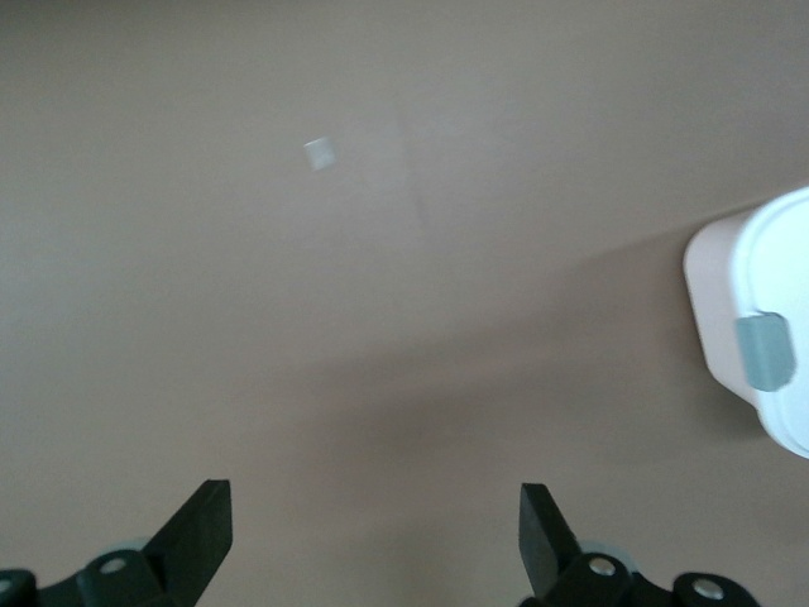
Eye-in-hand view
The straight-line distance between the gripper tips and the lid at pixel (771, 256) is 412 mm.
